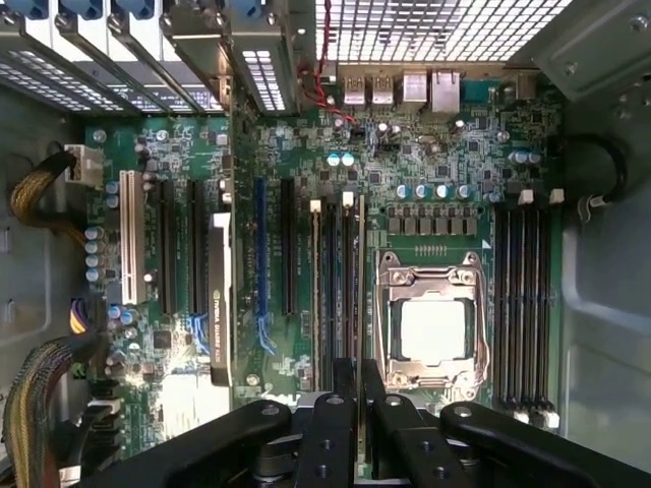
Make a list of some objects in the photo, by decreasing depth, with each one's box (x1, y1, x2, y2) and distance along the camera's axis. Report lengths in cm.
1. green computer motherboard: [86, 81, 563, 456], 27.0 cm
2. black cable: [64, 406, 111, 467], 25.4 cm
3. metal expansion slot cover: [119, 171, 146, 304], 25.2 cm
4. black cable: [567, 133, 629, 203], 21.7 cm
5. black braided cable bundle: [3, 330, 100, 488], 18.8 cm

